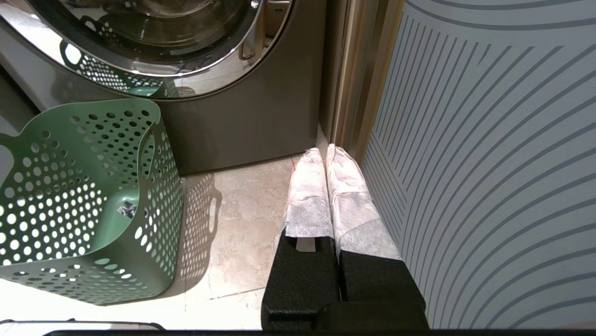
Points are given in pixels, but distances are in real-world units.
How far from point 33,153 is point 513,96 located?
0.815m

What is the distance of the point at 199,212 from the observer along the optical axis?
0.836 m

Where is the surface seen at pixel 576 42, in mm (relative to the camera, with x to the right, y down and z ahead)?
(147, -67, 155)

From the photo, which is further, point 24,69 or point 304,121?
point 304,121

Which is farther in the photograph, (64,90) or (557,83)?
(64,90)

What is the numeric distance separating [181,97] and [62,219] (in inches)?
15.16

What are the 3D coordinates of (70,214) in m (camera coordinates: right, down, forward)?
(-0.535, 0.106, 0.697)

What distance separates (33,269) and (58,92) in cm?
38.3

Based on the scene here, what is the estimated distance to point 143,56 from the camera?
60.7 centimetres

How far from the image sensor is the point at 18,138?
1.933ft

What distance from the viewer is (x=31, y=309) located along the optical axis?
671 mm

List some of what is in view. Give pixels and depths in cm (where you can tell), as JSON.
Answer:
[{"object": "striped glass panel", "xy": [489, 164]}, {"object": "basket", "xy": [84, 201], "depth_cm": 74.4}]

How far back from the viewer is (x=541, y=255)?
193mm

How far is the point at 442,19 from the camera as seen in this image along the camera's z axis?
25.3 centimetres

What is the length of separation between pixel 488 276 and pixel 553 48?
0.174m

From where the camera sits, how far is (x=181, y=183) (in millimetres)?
894

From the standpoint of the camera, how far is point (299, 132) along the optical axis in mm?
872

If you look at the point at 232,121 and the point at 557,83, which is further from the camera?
the point at 232,121
